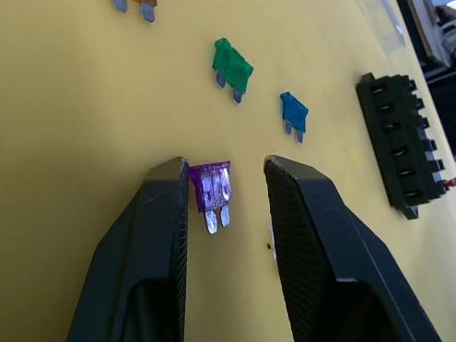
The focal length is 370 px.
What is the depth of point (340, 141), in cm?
20.6
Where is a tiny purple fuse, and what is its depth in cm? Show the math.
Position in the image: (210, 178)
Edges: (209, 164), (217, 230)
Apparent size = √((217 − 209)² + (230 − 164)²) = 66 px
True size ≈ 1.9 cm
Depth = focal length × true size ÷ apparent size = 370 × 1.9 ÷ 66 = 10.7 cm
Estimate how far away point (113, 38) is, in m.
0.098
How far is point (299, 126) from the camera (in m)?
0.164
